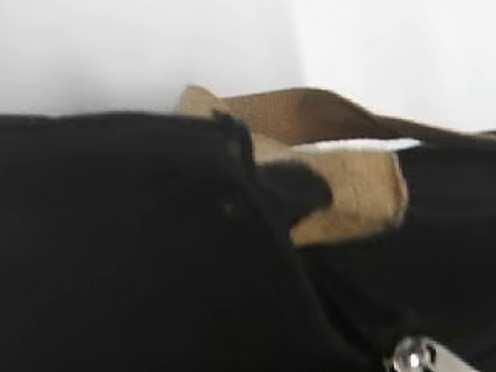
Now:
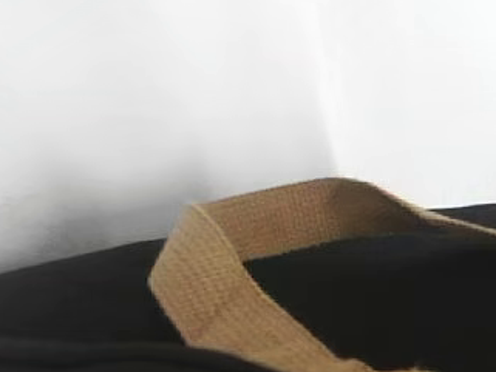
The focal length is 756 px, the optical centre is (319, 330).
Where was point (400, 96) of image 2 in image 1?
[390, 62]
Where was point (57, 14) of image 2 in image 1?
out of view
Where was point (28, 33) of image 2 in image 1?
out of view
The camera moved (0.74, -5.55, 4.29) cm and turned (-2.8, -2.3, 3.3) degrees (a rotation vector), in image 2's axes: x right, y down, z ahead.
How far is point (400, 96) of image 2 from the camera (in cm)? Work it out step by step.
Match in image 1: (390, 62)
Lens distortion: small
Without the rotation = (390, 62) rotated by (2.8, 2.3, -3.3) degrees = (405, 14)
Parallax in y = 14 − 96 = -82 px
Pixels from centre = 14 − 330 = -316 px
Depth = (focal length × move down − pixels from centre × move ahead) ÷ parallax = (756 × (-5.55) − (-316) × 4.29) ÷ (-82) = (-4195.8 − (-1355.64)) ÷ (-82) = -2840.16 ÷ (-82) = 34.6 cm
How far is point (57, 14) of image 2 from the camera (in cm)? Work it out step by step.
Match in image 1: out of view, so can't triangulate
Depth by eye ≈ 22.9 cm
